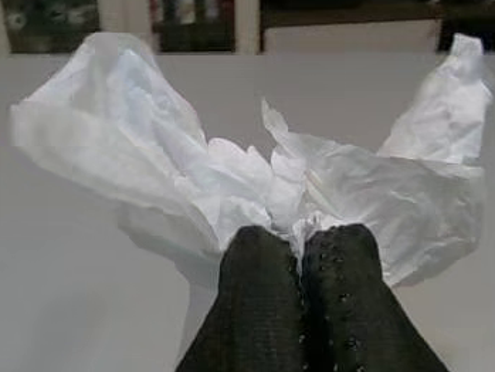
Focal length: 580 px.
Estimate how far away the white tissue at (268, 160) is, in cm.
12.8
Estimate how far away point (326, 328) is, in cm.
7.1
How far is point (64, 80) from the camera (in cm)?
11.4
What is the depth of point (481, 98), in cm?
13.6
